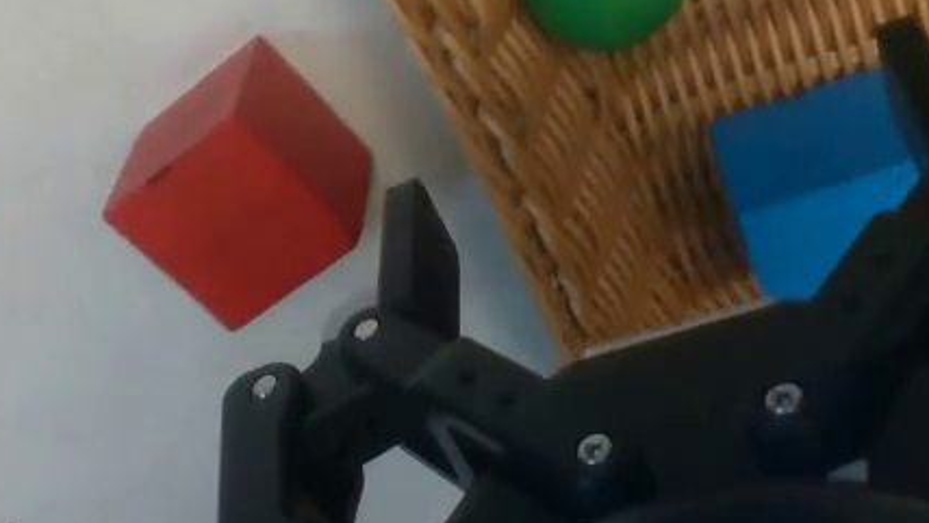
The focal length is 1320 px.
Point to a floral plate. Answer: Not in this picture
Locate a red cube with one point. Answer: (239,185)
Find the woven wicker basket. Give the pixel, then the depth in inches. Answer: (459,74), 12.4 inches
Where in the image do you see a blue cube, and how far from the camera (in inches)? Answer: (815,181), 12.9 inches
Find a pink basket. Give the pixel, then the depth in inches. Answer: No pink basket visible
